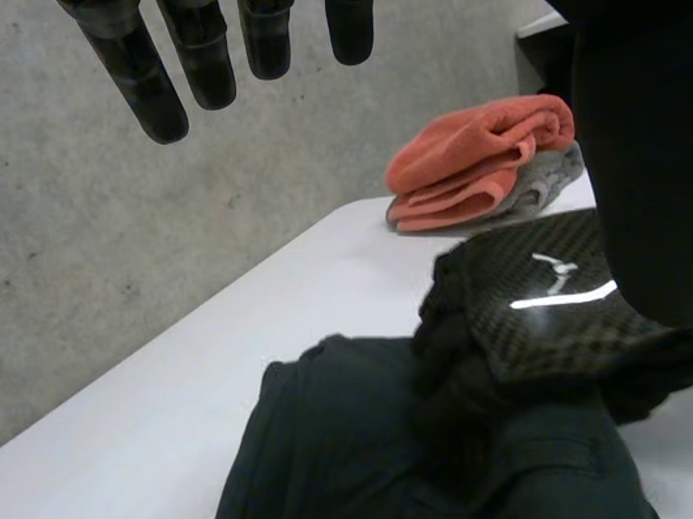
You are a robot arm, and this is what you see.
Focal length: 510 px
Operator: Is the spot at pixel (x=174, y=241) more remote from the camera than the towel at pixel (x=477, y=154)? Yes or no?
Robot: Yes
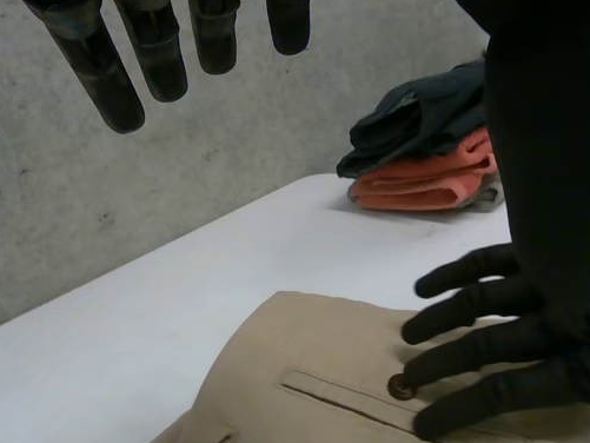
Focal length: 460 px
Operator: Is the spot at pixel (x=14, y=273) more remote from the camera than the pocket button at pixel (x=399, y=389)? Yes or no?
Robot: Yes
